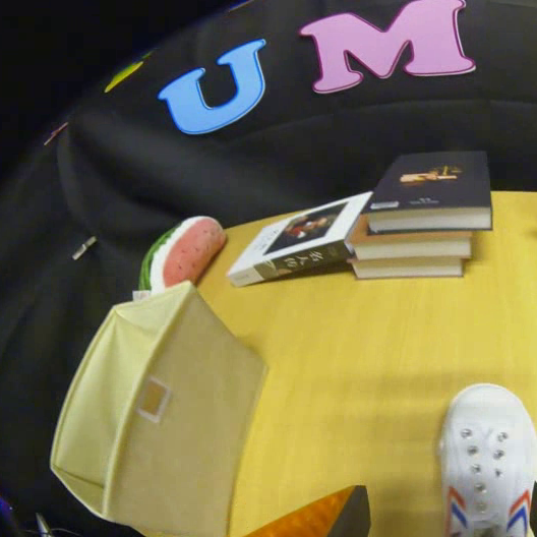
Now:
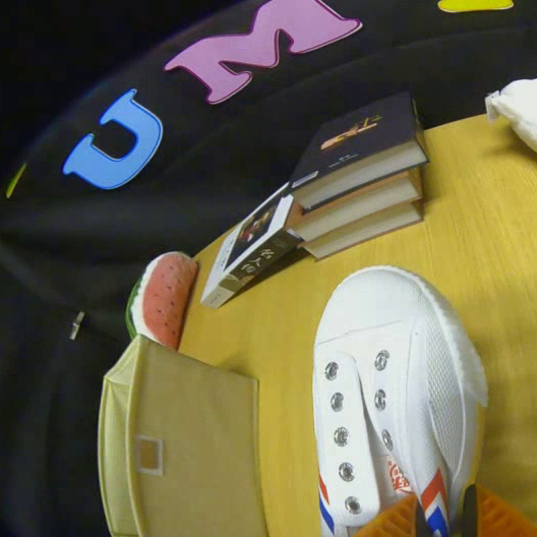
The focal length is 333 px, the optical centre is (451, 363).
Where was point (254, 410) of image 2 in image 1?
[253, 394]
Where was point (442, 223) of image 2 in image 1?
[479, 284]
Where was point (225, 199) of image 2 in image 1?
[281, 188]
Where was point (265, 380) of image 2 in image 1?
[275, 370]
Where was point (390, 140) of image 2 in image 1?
[469, 200]
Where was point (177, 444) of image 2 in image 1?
[183, 400]
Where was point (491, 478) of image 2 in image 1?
hidden
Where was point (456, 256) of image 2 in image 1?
[484, 316]
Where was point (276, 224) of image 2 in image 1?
[335, 233]
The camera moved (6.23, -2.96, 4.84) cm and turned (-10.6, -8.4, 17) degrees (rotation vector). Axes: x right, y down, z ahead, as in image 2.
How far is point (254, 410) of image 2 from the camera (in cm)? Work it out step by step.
Match in image 1: (253, 394)
Lens distortion: too large to triangulate
Estimated depth ~ 35.5 cm
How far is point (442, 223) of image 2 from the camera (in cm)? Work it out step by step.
Match in image 1: (479, 284)
Lens distortion: too large to triangulate
Estimated depth ~ 36.2 cm
